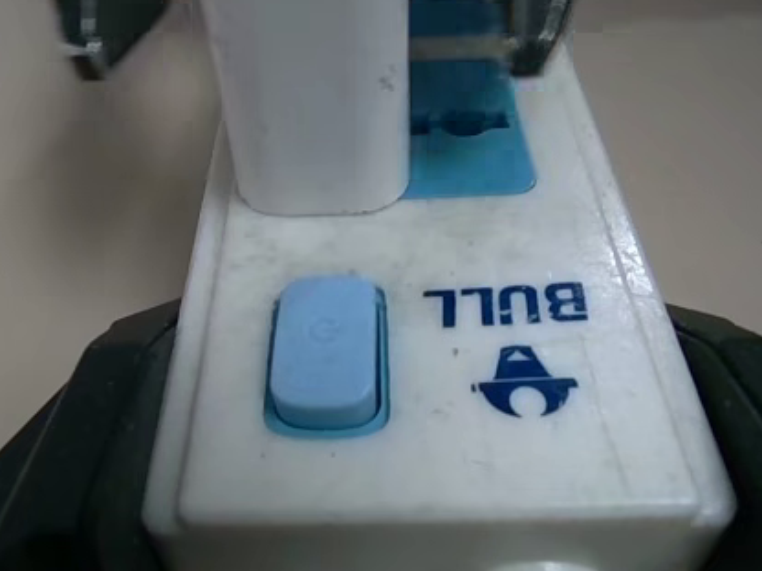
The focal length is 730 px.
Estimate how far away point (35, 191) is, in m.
0.150
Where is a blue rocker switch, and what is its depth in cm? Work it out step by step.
Location: (328, 359)
Endpoints: (270, 356), (385, 356)
Size in pixels = 385 - 270 = 115 px
Real size: about 1.2 cm
Depth = focal length * real size / size in pixels = 730 * 1.2 / 115 = 7.6 cm
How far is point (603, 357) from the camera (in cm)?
7.7
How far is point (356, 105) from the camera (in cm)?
8.2
